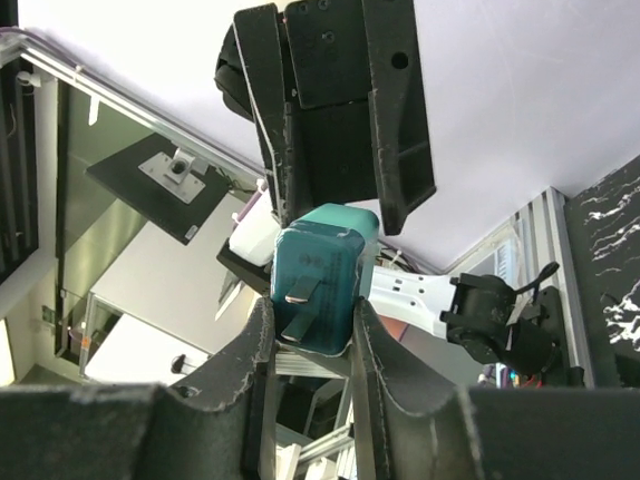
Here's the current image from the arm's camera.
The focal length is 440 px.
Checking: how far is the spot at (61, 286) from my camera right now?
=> Approximately 4150 mm
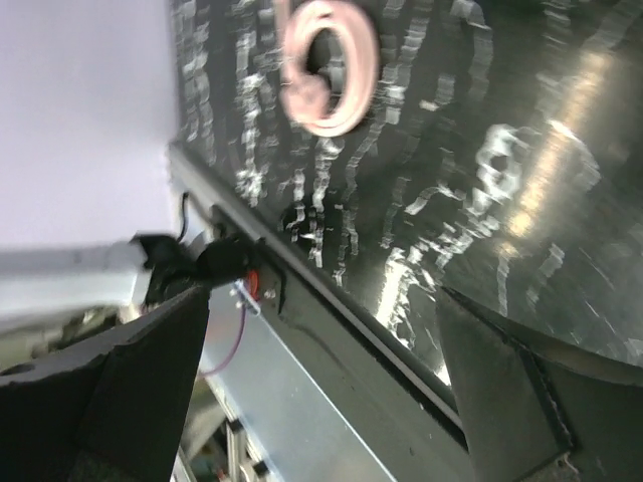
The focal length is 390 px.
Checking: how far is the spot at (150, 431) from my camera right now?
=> Approximately 100 mm
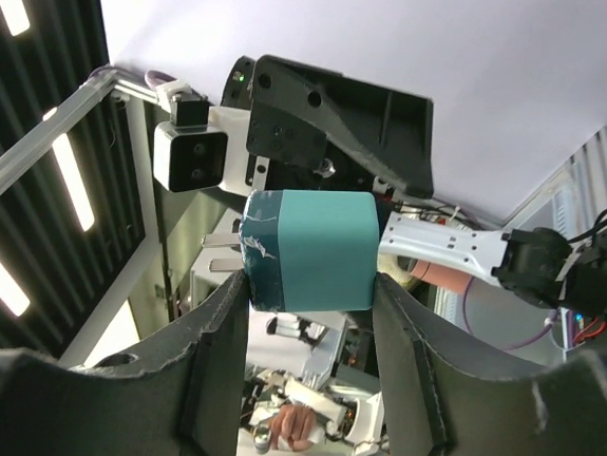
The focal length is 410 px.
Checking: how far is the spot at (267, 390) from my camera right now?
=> Approximately 1386 mm
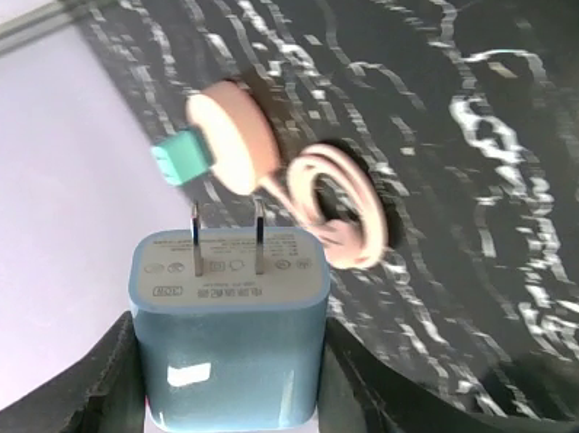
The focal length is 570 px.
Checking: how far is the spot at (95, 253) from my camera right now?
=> Approximately 800 mm
